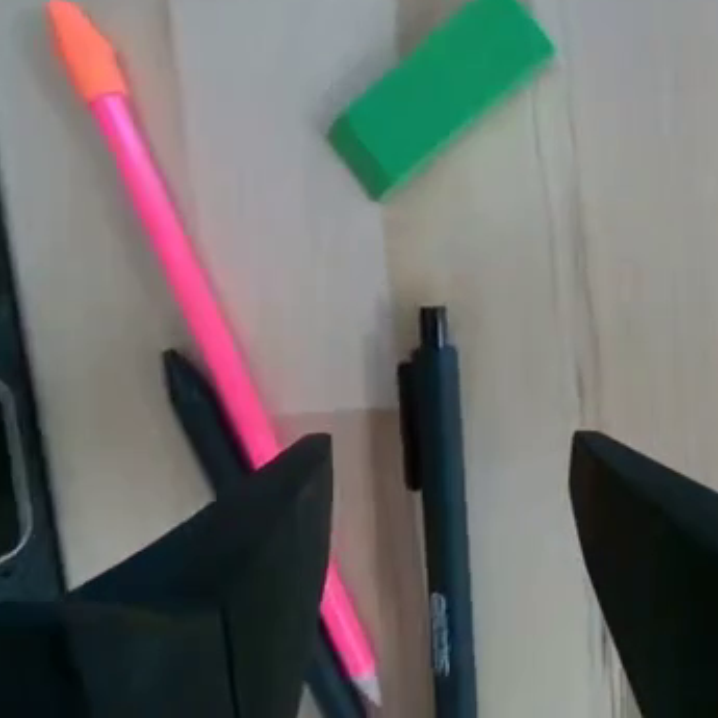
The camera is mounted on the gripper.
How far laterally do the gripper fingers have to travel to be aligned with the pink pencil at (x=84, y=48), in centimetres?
left 8.3 centimetres
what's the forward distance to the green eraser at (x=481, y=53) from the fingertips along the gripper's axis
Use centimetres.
around 5.5 centimetres
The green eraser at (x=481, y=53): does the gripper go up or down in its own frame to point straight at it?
up
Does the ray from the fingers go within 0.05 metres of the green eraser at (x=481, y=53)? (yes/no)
no
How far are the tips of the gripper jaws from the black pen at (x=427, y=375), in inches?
around 1.6 inches
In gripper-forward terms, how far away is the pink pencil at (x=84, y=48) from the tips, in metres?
around 0.072 metres
